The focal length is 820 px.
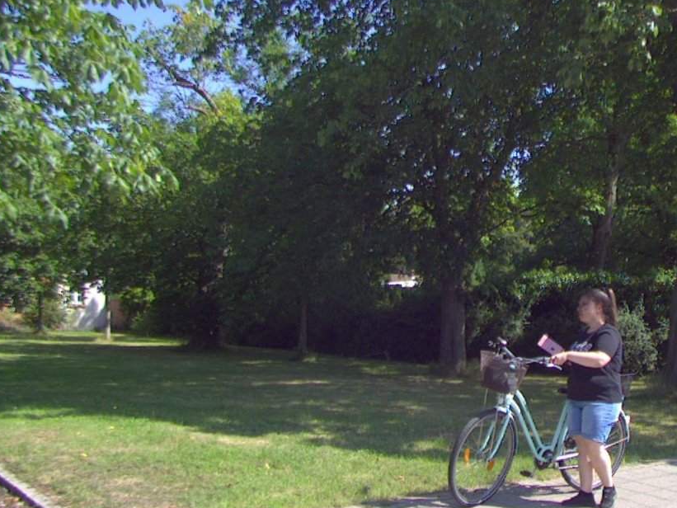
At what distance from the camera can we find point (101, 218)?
26.0 m

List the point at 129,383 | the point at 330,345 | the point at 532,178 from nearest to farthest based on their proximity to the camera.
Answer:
the point at 129,383 → the point at 532,178 → the point at 330,345

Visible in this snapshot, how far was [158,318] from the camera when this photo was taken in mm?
25071

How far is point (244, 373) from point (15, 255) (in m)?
25.3

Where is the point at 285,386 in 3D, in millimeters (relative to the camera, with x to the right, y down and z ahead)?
(-887, 2163, 13946)

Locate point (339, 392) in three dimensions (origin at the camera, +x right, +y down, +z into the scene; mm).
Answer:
(28, 2113, 12918)

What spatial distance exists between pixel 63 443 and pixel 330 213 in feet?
35.3

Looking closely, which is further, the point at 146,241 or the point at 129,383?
the point at 146,241

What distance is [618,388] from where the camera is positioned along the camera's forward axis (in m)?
14.7

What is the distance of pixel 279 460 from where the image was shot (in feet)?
23.4

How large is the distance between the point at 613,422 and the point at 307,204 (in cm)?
732

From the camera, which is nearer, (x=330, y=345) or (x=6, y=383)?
(x=6, y=383)

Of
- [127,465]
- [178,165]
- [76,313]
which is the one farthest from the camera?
[76,313]

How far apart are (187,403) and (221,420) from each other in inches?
66.4

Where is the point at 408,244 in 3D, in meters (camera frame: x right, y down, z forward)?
(1.38, -0.17, 16.03)

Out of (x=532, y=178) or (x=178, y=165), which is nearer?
(x=178, y=165)

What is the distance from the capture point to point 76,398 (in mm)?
11264

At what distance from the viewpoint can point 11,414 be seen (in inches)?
373

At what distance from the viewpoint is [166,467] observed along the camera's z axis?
671cm

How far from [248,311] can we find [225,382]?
16472 mm

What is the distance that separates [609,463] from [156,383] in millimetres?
9081

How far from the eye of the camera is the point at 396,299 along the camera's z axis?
967 inches

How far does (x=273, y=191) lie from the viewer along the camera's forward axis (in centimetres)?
1684
